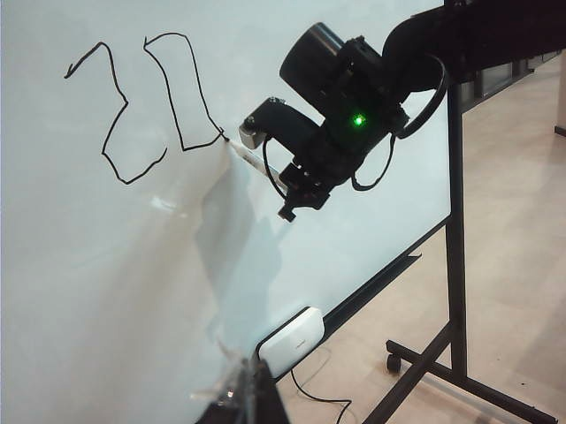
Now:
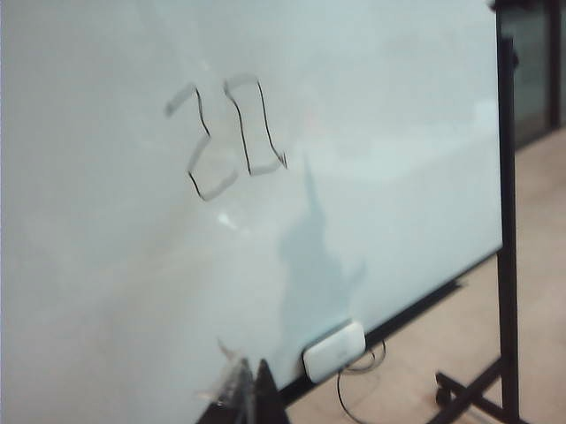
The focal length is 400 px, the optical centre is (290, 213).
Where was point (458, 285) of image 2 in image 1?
[411, 257]
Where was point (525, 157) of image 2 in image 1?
hidden
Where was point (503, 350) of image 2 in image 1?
[453, 314]
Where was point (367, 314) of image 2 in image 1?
[324, 299]
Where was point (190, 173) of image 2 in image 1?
[105, 152]
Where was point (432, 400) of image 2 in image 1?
[383, 367]
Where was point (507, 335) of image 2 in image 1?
[455, 300]
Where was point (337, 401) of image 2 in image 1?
[290, 379]
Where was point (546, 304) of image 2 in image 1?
[482, 264]
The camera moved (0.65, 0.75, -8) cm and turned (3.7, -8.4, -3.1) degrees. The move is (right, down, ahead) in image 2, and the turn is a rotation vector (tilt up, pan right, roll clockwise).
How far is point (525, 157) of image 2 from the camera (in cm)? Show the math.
In image 1: hidden, so can't triangulate
Depth by eye ≈ 354.1 cm
